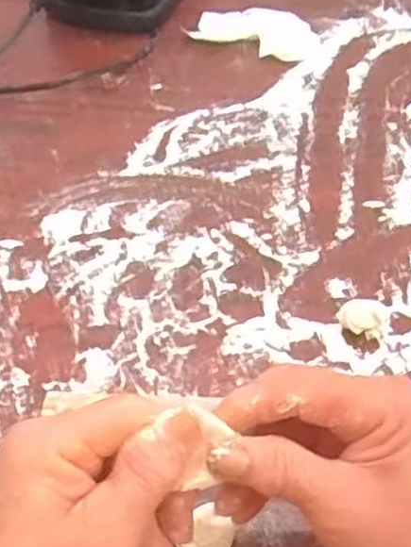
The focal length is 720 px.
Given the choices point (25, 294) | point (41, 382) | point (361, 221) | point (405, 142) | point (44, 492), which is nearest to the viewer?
point (44, 492)

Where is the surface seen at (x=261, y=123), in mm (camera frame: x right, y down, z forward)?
(42, -110, 561)

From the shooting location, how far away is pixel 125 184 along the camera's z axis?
504 mm

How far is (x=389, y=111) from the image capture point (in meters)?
0.578

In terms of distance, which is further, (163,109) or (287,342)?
(163,109)

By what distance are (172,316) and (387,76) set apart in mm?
320

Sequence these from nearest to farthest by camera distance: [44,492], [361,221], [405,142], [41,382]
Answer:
[44,492], [41,382], [361,221], [405,142]

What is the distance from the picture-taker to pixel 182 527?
263 mm

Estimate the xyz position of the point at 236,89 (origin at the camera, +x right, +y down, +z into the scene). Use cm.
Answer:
(2.5, -14.2, 59.3)

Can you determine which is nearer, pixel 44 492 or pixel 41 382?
pixel 44 492

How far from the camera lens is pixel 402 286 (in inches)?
17.27

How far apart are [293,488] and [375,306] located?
18.5 centimetres

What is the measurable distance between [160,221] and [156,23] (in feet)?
0.833

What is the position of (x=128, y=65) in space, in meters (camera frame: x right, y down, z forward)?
(-0.060, -0.163, 0.612)

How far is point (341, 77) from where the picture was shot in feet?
2.001

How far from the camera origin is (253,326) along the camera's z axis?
411 mm

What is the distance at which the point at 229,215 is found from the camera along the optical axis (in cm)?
48.1

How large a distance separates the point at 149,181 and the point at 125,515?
30.8 cm

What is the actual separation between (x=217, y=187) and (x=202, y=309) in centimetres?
11.4

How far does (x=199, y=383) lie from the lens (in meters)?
0.381

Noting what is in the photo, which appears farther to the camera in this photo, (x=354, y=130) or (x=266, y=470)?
(x=354, y=130)

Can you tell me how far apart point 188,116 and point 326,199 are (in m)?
0.131

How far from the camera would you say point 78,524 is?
228 mm
